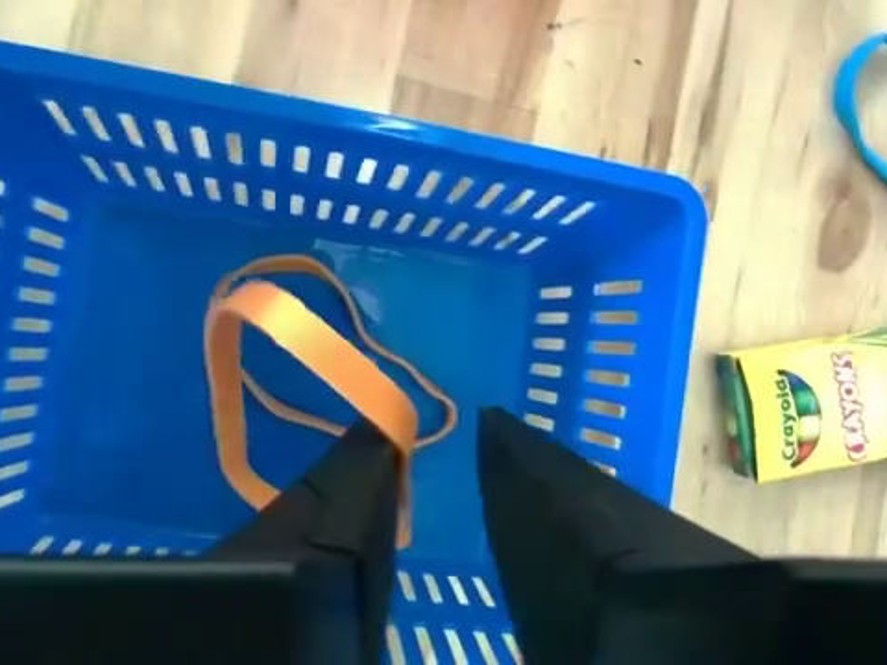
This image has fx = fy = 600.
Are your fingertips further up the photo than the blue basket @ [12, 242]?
No.

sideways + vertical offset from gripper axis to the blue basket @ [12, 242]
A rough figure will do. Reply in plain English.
The gripper should go 9 cm left and 3 cm up.

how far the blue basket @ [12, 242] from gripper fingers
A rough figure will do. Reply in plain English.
10 cm away.

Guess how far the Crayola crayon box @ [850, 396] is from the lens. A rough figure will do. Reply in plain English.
18 cm or so.

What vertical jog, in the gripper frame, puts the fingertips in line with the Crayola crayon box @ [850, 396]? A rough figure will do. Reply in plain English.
The gripper should go 2 cm down.

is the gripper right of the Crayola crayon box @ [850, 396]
No.

